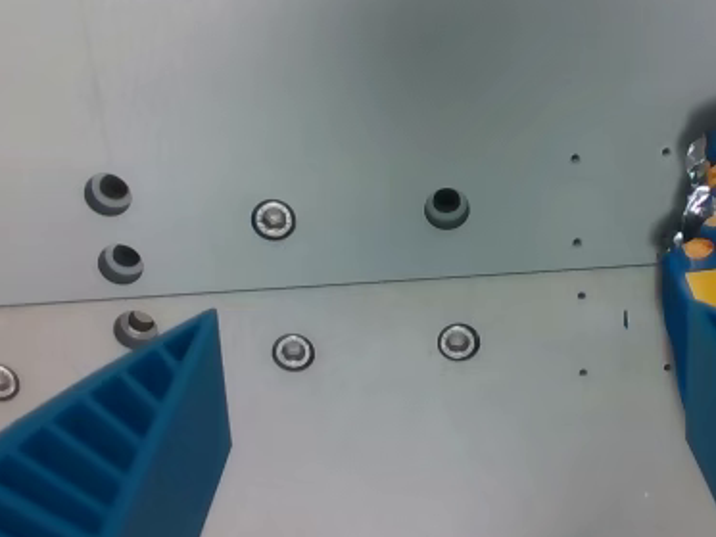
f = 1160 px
Measured from the camera, the bolt heads near [273, 219] are 47 cm away.
The range from the camera to the grey metal tabletop near [404, 66] is 44 cm.
The estimated depth of the point at [584, 294] from the camera is 48 cm.
Measured point to point, the bolt heads near [273, 219] and the grey metal tabletop near [404, 66] are 8 cm apart.
Measured in 3D, the distance from the point at [567, 233] to the point at [649, 252] is 4 cm.
The range from the camera to the point at [501, 330] is 49 cm.
In this image, the depth of the point at [490, 227] is roughly 47 cm.
As far as I can tell, the point at [311, 234] is 47 cm from the camera.
